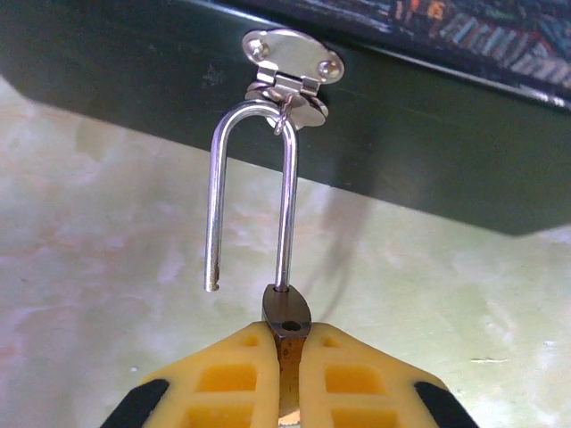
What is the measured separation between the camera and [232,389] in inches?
2.86

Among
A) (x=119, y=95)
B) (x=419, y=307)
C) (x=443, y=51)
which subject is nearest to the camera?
(x=443, y=51)

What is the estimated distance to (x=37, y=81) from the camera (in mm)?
129

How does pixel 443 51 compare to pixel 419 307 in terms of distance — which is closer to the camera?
pixel 443 51

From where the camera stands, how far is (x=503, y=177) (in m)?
0.107

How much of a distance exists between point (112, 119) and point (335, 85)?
10.3 cm

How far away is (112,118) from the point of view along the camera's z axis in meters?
0.144

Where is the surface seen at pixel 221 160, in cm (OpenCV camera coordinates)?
(-1.7, -1.4, 9.4)

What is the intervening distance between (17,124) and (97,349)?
0.329 ft

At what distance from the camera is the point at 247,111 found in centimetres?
9.0

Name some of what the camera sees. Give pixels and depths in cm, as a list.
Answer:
- Starry Night box (401, 116): 9.0 cm
- padlock (286, 314): 9.3 cm

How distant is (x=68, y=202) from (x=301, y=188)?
96 mm

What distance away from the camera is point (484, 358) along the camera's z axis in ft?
0.465

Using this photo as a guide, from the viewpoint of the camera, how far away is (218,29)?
3.06 inches

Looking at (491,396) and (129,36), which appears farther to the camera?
(491,396)

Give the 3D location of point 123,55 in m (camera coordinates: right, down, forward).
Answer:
(-0.046, -0.045, 0.098)

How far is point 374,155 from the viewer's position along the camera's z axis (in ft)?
0.376

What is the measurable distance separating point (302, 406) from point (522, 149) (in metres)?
0.083
